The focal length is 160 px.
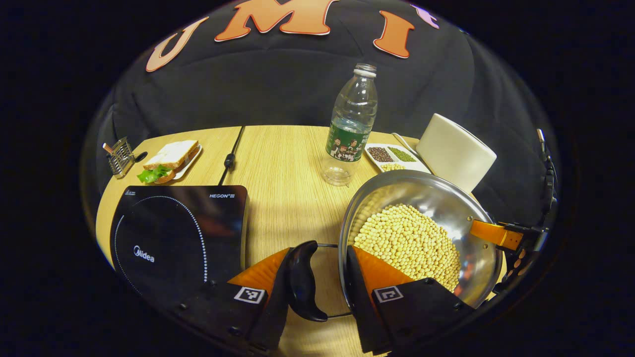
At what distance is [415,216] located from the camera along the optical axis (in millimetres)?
218

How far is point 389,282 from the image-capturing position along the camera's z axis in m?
0.073

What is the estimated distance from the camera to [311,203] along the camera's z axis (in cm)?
25.8

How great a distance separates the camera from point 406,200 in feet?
0.745

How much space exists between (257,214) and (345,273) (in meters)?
0.167

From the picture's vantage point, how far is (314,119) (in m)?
0.526

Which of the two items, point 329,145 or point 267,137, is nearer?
point 329,145

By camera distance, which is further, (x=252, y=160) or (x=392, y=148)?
(x=392, y=148)

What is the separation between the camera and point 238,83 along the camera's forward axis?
1.212 ft

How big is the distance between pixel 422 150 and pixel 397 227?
0.311m

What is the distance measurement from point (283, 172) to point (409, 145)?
43.6 cm

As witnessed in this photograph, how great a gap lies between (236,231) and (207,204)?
61 millimetres

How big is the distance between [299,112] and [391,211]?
18.01 inches

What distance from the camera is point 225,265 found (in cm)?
11.3

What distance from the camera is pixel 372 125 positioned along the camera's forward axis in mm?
209

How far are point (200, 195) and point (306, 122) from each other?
0.459 metres

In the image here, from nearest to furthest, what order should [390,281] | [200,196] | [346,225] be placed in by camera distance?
1. [390,281]
2. [346,225]
3. [200,196]

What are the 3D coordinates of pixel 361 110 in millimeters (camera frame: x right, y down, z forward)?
(59, -105, 188)

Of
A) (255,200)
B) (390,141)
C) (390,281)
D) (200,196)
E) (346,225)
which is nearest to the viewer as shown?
(390,281)

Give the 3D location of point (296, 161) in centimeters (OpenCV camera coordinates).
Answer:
(-4.4, -4.5, 33.9)

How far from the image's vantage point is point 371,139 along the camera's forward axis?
45.5cm

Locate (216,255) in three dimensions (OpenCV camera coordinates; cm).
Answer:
(-10.1, 8.5, 11.7)

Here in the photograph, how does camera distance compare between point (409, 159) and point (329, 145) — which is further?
point (409, 159)
